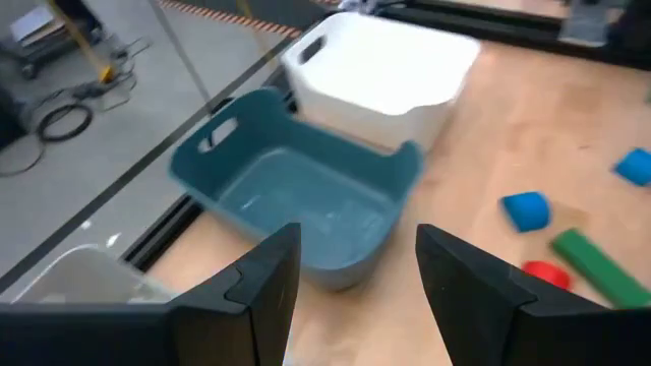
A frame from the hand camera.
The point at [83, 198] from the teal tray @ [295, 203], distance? 160.6 cm
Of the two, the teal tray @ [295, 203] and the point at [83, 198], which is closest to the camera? the teal tray @ [295, 203]
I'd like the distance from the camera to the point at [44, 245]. 137.0 cm
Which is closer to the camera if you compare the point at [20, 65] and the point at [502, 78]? the point at [502, 78]
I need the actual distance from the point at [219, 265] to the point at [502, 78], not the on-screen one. 43.9 cm
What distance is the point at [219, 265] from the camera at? 31.1 cm
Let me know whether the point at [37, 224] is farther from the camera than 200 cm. no
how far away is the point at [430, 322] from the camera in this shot 26.6 cm
